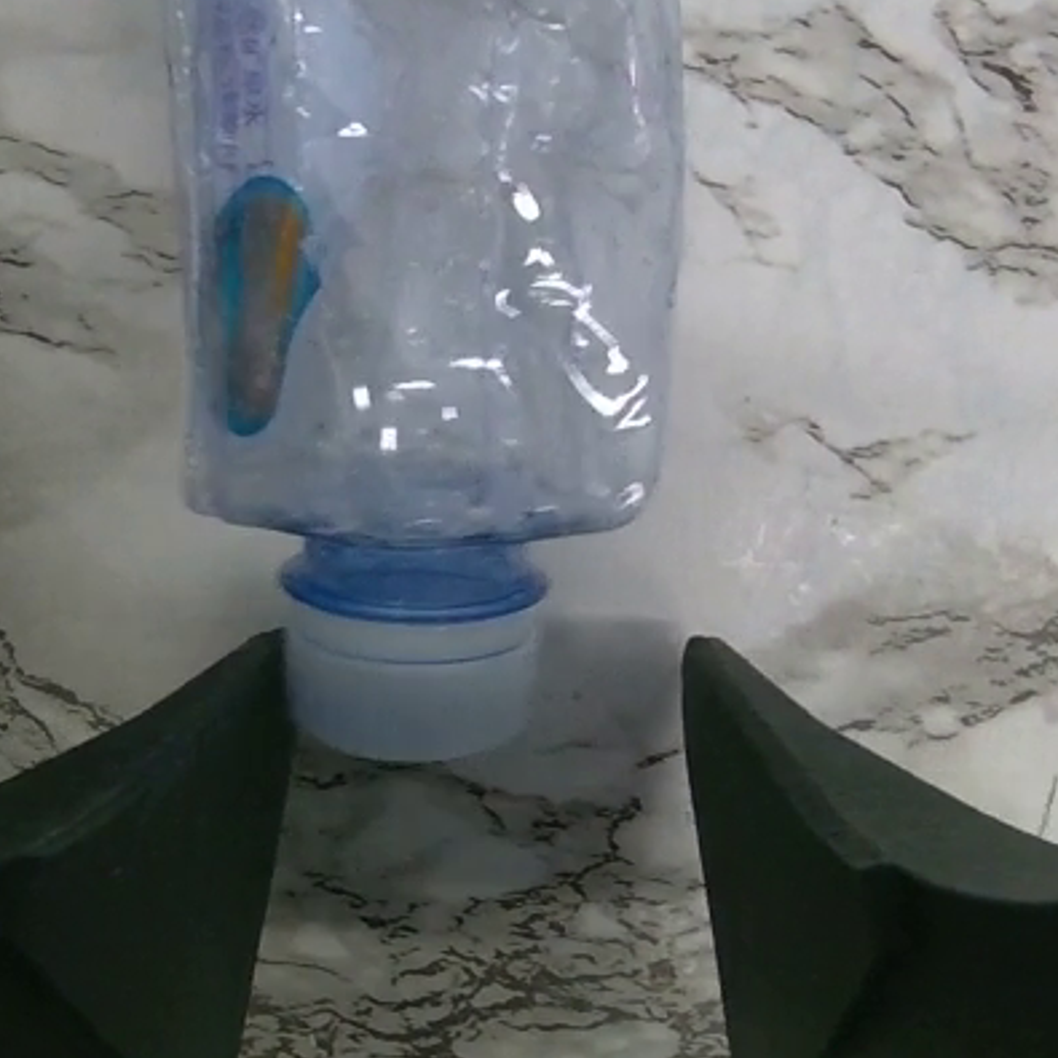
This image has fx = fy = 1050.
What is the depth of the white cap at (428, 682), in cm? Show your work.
Physical span ~ 2.9 cm
Opposite edges: (289, 680), (530, 685)
Apparent span = sqrt((530 - 289)**2 + (685 - 680)**2) = 241 px
Distance from the camera = focal length * physical span / apparent span = 1050 * 2.9 / 241 = 12.6 cm
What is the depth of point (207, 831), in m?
0.11
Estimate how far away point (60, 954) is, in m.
0.07
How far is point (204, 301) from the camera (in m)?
0.12
